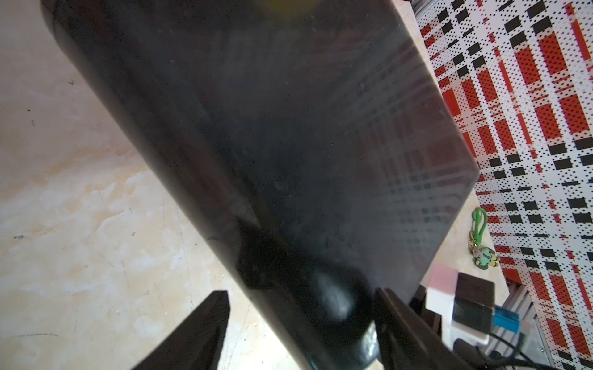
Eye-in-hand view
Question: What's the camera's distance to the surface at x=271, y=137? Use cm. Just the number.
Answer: 9.4

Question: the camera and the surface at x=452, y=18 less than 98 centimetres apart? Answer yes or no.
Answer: Yes

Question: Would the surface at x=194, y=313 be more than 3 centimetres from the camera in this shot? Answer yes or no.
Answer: Yes

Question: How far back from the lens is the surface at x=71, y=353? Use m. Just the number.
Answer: 0.176

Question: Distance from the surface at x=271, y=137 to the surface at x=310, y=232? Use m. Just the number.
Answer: 0.044

